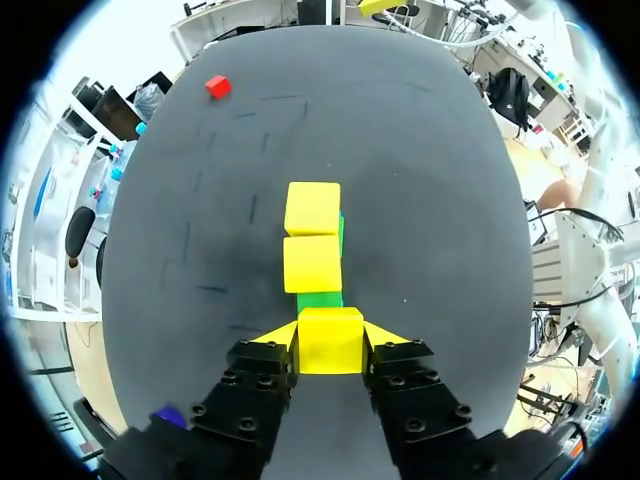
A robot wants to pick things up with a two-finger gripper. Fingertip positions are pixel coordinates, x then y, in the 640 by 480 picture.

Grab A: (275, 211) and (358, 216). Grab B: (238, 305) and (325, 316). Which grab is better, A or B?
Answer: A

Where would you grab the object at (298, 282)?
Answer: [[277, 245], [352, 242]]

